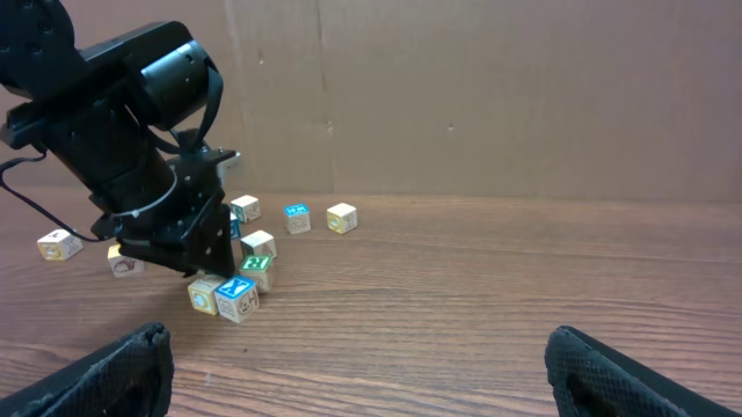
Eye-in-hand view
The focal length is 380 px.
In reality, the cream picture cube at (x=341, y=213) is 4.0 cm wide.
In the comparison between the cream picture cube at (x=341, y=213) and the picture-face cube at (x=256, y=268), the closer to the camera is the picture-face cube.
